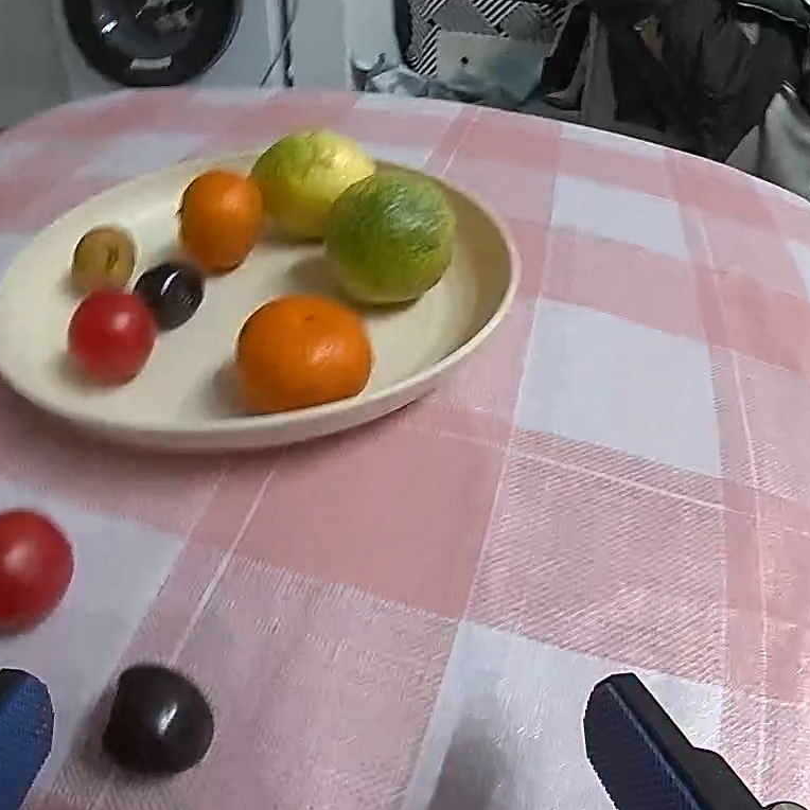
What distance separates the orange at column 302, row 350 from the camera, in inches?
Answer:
7 in
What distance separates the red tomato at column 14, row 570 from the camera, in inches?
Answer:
6 in
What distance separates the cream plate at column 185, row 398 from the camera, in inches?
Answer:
8 in
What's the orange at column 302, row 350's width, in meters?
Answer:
0.04 m
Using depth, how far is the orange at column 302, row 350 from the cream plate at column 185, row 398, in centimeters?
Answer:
5 cm
